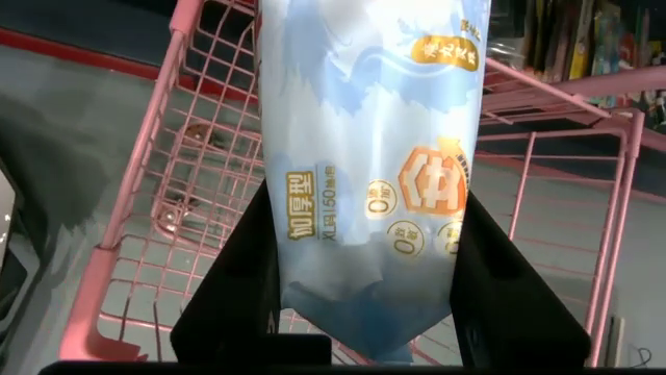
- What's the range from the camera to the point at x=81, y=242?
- Approximately 819 mm.
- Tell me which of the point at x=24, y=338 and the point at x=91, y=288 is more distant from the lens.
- The point at x=24, y=338, by depth.
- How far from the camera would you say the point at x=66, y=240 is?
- Somewhere near 808 mm.
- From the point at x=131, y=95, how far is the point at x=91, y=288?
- That's roughly 751 mm.
